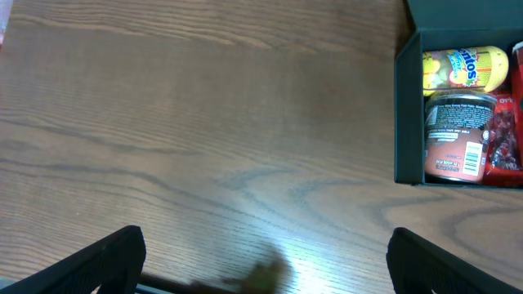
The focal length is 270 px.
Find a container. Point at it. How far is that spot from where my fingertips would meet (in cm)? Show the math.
Where the fingertips would meet: at (260, 241), depth ≈ 9.5 cm
Container: at (460, 111), depth ≈ 30.1 cm
Ahead = object depth - fingertip depth = 30.1 - 9.5 = 20.6 cm
Right of the fingertips ≈ 22.7 cm
Down from the fingertips ≈ -7.5 cm
Distance = √(ahead² + right² + down²) = √(20.6² + 22.7² + (-7.5)²) = 31.6 cm
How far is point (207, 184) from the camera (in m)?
0.410
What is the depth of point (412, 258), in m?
0.079
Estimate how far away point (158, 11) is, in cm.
45.4
